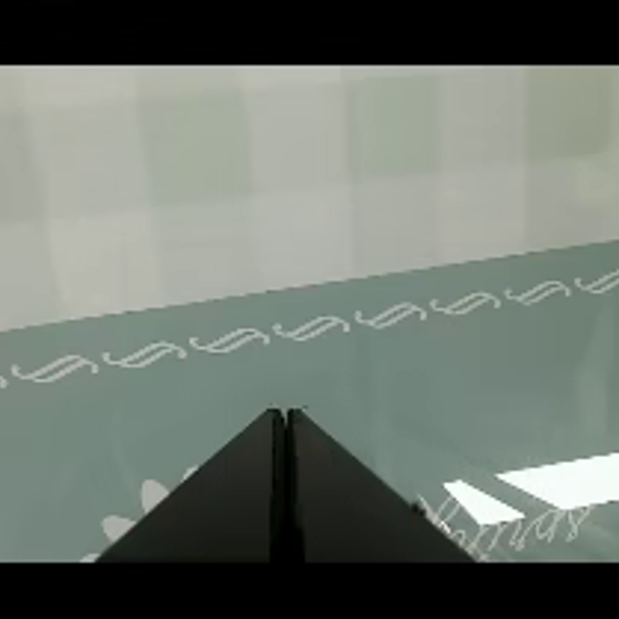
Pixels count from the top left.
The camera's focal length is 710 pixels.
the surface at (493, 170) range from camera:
30.4 centimeters
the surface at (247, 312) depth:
29.3 centimeters
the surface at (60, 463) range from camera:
28.9 centimeters
